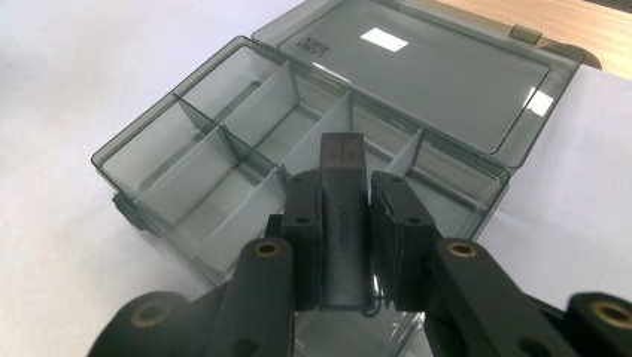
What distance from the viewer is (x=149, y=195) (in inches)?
6.94

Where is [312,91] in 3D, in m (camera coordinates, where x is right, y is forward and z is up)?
(-0.002, 0.229, 0.061)

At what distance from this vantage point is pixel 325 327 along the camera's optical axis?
0.558 feet

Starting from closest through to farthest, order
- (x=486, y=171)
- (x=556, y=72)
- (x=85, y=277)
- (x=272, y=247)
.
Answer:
1. (x=272, y=247)
2. (x=486, y=171)
3. (x=85, y=277)
4. (x=556, y=72)

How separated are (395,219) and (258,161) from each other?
128 mm

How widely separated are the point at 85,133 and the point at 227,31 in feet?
0.484

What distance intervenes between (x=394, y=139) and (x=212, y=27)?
0.676ft

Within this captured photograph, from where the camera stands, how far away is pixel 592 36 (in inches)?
10.62

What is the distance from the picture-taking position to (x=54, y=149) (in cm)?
25.4

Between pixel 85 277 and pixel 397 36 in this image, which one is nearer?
pixel 85 277

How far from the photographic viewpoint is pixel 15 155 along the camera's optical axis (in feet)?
0.840

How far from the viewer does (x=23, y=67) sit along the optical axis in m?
0.309

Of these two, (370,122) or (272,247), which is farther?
(370,122)

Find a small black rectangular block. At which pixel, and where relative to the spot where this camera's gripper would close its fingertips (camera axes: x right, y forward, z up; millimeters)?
(343, 167), offset (1, -3, 10)

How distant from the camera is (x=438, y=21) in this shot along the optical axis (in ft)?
0.865

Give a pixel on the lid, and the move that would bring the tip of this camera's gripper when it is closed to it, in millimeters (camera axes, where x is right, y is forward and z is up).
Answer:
(418, 70), offset (69, 132, 88)

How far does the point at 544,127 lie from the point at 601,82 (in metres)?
0.058

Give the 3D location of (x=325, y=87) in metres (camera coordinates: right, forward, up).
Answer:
(0.006, 0.201, 0.056)

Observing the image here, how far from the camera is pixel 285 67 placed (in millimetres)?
209
